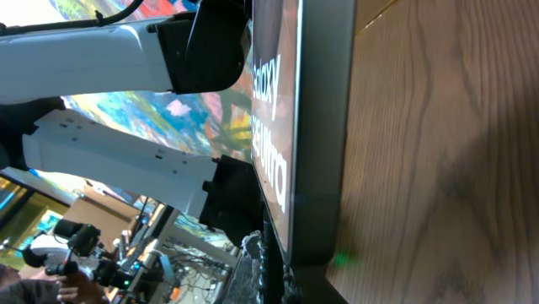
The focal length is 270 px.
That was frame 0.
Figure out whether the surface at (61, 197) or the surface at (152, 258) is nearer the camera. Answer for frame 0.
The surface at (152, 258)

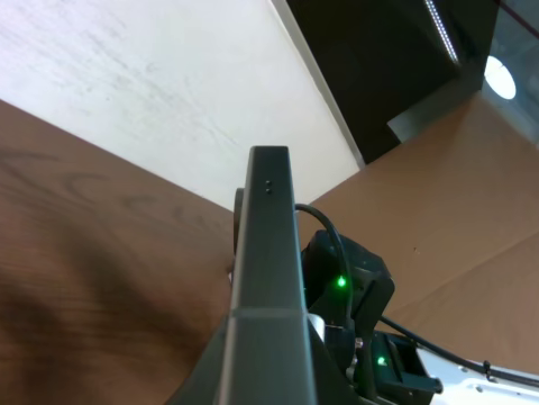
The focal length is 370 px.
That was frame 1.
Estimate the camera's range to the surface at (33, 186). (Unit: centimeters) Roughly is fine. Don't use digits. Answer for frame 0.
Four hundred sixteen centimetres

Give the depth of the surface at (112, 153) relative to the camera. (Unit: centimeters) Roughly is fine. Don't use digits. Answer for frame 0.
Twenty-nine centimetres

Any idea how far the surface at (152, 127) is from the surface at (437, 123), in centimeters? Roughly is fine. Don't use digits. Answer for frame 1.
Eighty-four centimetres

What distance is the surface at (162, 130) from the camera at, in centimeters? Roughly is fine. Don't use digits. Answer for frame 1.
Sixty-five centimetres

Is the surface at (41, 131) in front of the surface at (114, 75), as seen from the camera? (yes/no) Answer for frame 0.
No

